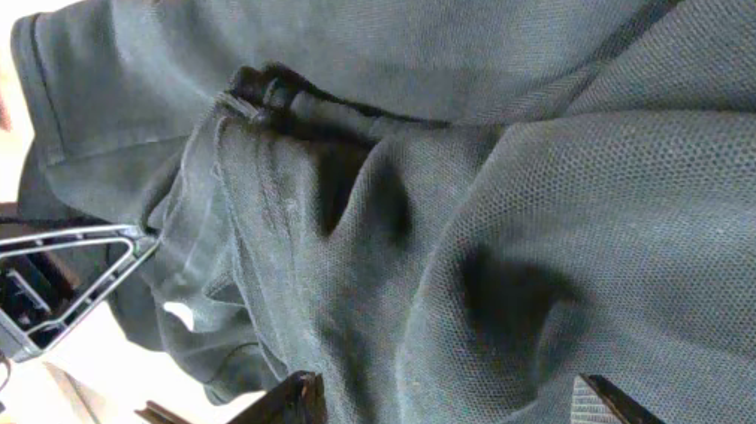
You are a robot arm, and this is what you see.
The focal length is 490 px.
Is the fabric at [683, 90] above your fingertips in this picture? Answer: Yes.
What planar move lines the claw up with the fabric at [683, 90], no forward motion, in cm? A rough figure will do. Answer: Right 6 centimeters and up 5 centimeters.
